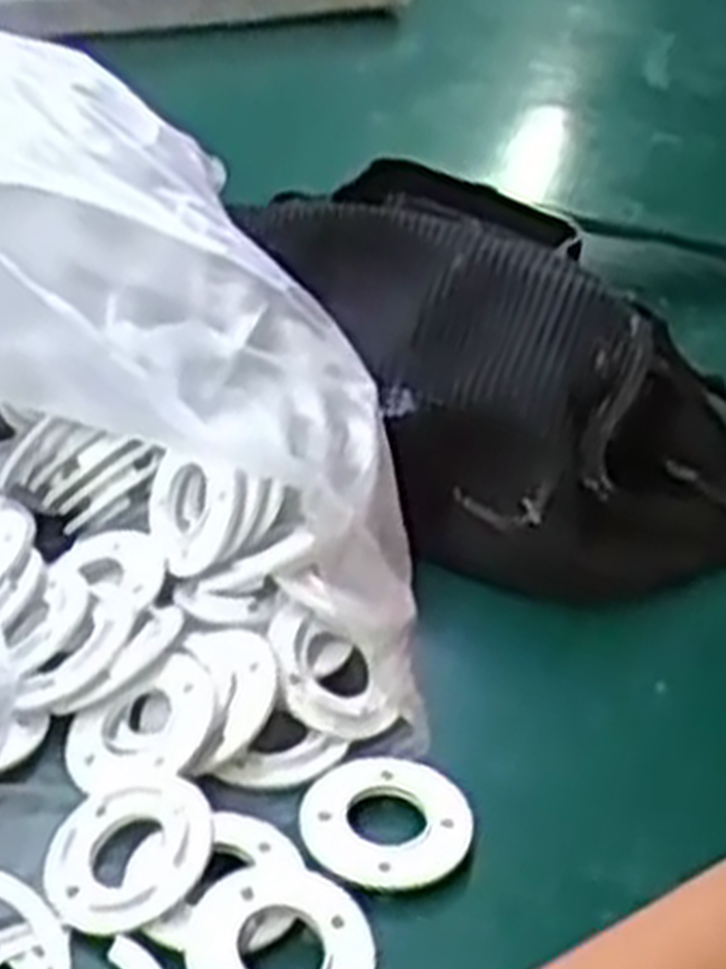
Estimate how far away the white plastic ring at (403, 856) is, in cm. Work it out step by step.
Opposite edges: (298, 825), (474, 825)
Physical span ≈ 4.7 cm
Span in pixels = 474 - 298 = 176 px
Focal length ≈ 1590 px
Depth = focal length × physical span / span in pixels = 1590 × 4.7 / 176 = 42.5 cm
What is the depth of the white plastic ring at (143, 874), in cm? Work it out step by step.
Opposite edges: (46, 855), (210, 855)
Physical span ≈ 4.2 cm
Span in pixels = 210 - 46 = 164 px
Depth = focal length × physical span / span in pixels = 1590 × 4.2 / 164 = 40.7 cm
